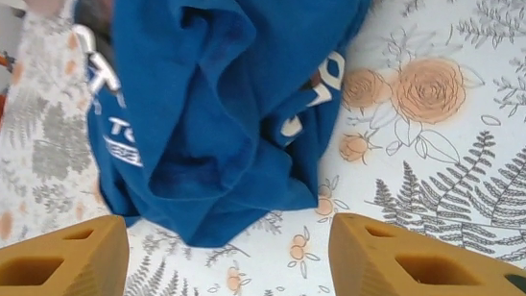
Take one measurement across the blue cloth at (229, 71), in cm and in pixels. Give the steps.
True span ≈ 15.0 cm
Edge pixels: (112, 40), (338, 100)
Span in the image = √((338 − 112)² + (100 − 40)²) = 234 px
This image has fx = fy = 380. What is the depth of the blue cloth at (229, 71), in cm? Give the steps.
Depth = focal length × true span / span in the image = 380 × 15.0 / 234 = 24.4 cm
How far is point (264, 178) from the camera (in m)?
0.231
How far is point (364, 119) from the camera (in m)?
0.247
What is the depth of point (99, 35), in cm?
26.6
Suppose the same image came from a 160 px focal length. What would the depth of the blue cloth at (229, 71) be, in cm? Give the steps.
Depth = focal length × true span / span in the image = 160 × 15.0 / 234 = 10.3 cm
